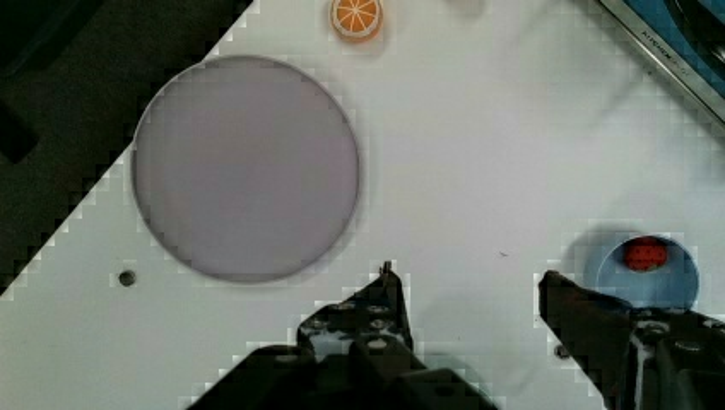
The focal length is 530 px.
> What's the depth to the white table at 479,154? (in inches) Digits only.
21
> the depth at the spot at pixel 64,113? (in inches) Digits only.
47
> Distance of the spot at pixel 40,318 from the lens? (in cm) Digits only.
50
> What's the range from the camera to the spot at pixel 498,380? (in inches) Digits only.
21
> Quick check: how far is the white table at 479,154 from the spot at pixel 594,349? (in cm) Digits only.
41
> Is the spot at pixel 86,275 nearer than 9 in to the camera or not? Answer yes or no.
no
